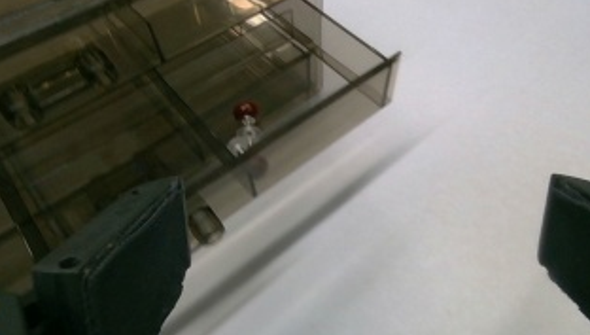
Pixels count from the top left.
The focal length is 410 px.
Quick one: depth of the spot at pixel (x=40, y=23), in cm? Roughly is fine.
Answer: 12
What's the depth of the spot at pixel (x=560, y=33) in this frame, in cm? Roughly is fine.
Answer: 27
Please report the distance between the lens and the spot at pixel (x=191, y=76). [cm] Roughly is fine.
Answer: 19
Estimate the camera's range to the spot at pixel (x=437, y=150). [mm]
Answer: 222
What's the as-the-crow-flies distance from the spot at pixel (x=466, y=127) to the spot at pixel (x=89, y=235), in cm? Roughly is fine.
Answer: 21
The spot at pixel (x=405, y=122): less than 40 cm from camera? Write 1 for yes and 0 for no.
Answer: 1
